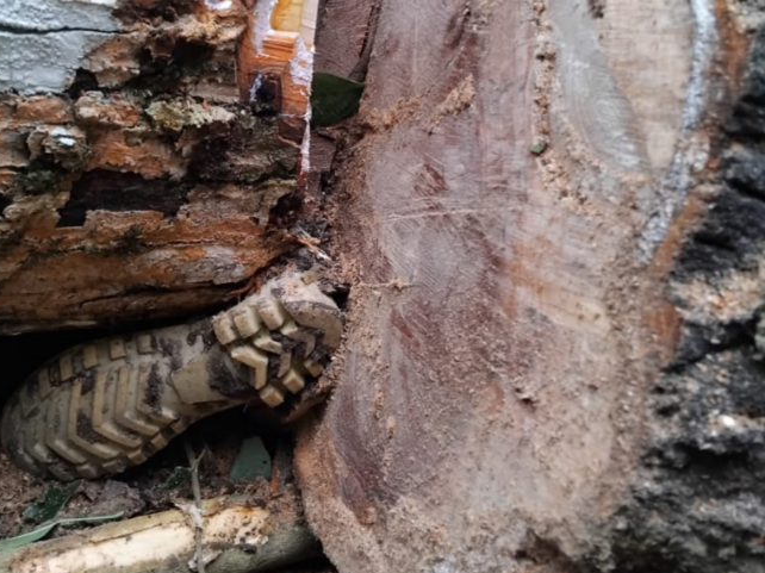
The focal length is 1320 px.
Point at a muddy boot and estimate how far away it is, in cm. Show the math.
Location: (168, 382)
Edge pixels: (4, 444), (340, 316)
Apparent size = √((340 - 4)² + (444 - 316)²) = 360 px
Real size ≈ 29.2 cm
Depth = focal length × real size / apparent size = 1320 × 29.2 / 360 = 107.1 cm
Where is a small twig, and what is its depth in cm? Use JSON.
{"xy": [203, 566], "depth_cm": 104.5}
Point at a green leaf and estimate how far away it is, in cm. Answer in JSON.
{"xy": [37, 534], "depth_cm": 106.1}
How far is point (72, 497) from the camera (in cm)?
110.4
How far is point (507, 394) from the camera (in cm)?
87.6
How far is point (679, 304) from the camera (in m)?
0.782
